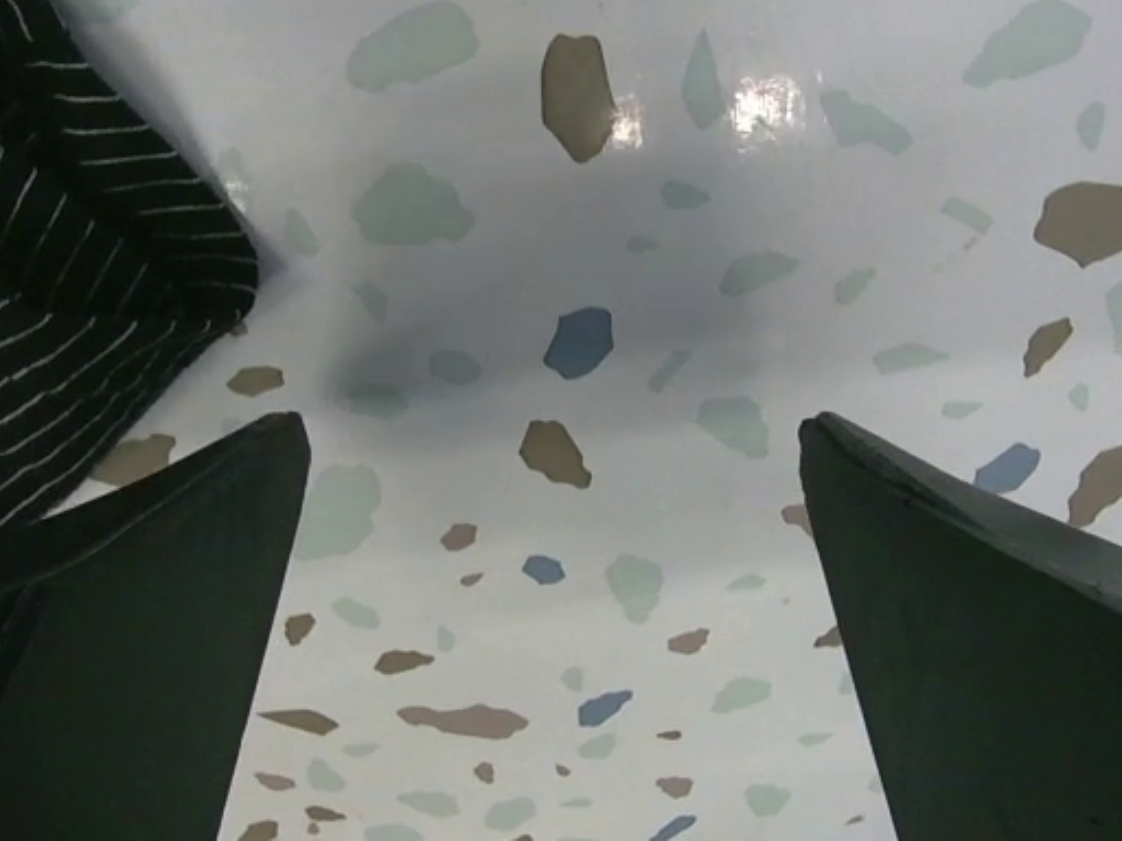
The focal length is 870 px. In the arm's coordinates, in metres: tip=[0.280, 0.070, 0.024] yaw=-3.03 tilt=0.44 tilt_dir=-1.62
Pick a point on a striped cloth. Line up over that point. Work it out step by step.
Striped cloth: at (40, 261)
Spot straight below the gripper: (542, 384)
Offset right in the image ≈ -0.080 m
Offset up in the image ≈ 0.032 m
Image right, in the arm's axes = (cos(yaw), sin(yaw)) = (cos(-3.03), sin(-3.03)) = (-0.994, -0.111)
Image up, in the arm's axes = (-sin(yaw), cos(yaw)) = (0.111, -0.994)
Move = offset right × image right + offset up × image up = -0.080 × (-0.994, -0.111) + 0.032 × (0.111, -0.994) = (0.083, -0.023) m
Target = tip + move = (0.280, 0.070) + (0.083, -0.023) = (0.363, 0.047) m
Length of the move = √(0.083² + (-0.023)²) = 0.086 m
Lined up already (within 0.02 m)? 0.086 ≥ 0.02, so no
